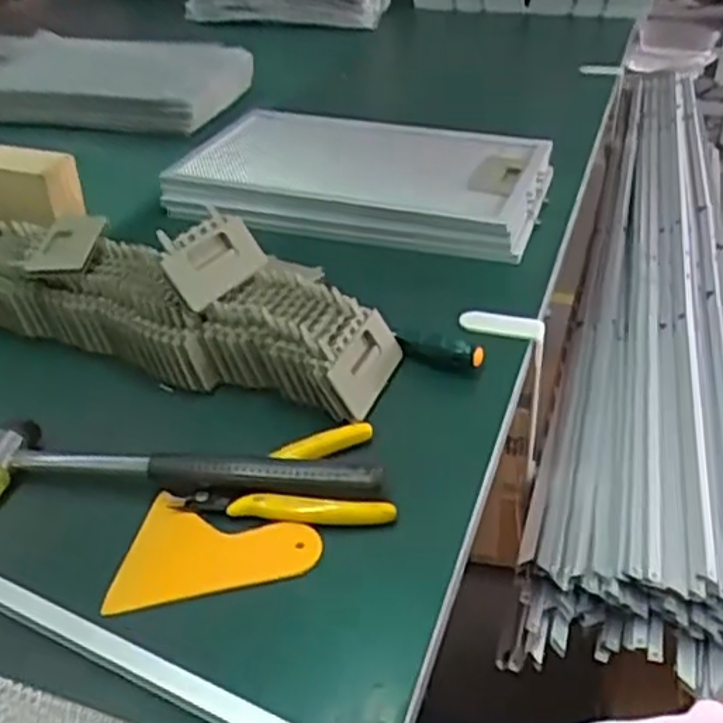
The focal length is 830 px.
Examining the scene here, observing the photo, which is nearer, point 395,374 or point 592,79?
point 395,374

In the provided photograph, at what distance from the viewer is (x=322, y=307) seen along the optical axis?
1.844 ft

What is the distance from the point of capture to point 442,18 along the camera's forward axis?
1.495 metres

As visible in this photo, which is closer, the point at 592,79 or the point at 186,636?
the point at 186,636

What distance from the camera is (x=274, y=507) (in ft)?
1.501

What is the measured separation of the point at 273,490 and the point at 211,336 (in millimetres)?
131

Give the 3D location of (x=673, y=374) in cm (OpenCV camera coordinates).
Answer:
(30.6, 1.3, 81.6)

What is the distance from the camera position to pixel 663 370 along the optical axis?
815mm

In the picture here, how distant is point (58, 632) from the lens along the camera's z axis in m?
0.394

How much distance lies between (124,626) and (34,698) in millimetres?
52

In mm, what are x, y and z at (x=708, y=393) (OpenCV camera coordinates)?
(346, 32, 828)

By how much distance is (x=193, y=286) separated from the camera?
547 millimetres

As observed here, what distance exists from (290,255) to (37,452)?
0.345 metres

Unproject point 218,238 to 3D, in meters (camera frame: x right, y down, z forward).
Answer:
(-0.098, -0.085, 0.574)

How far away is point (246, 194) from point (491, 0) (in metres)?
0.822

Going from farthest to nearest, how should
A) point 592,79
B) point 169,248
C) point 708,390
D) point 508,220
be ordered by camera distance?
1. point 592,79
2. point 708,390
3. point 508,220
4. point 169,248

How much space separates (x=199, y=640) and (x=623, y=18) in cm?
135.7

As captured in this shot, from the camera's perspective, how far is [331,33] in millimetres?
1576

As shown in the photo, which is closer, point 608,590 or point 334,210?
point 608,590

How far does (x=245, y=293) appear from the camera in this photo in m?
0.576

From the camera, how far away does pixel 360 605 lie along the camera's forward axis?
41.3 cm

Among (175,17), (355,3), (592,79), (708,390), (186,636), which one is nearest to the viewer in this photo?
(186,636)

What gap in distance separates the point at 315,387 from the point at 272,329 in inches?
1.83
